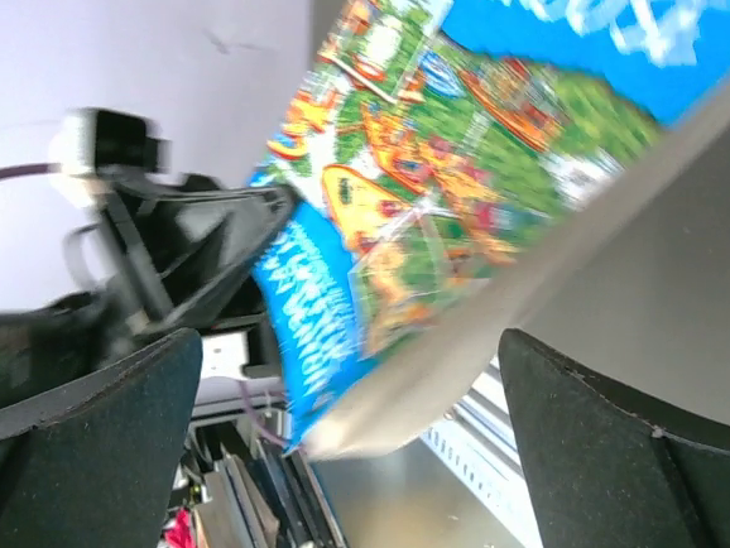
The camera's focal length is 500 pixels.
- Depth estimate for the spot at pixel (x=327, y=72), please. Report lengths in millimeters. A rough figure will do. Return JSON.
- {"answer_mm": 202}
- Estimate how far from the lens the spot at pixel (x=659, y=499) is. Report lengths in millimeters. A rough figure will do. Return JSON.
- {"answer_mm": 72}
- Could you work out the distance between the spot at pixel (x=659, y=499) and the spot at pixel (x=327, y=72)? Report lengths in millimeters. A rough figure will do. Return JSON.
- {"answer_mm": 184}
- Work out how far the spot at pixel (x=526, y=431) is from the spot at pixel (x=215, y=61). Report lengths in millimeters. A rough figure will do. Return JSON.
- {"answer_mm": 671}
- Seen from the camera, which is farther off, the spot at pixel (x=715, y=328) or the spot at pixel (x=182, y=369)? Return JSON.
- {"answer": "spot at pixel (x=715, y=328)"}
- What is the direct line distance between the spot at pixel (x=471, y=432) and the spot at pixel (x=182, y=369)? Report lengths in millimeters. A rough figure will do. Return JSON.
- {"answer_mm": 339}
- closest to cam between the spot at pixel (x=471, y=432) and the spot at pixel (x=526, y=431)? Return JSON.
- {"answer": "spot at pixel (x=526, y=431)"}
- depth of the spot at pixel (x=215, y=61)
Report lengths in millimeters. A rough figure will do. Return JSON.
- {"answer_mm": 660}
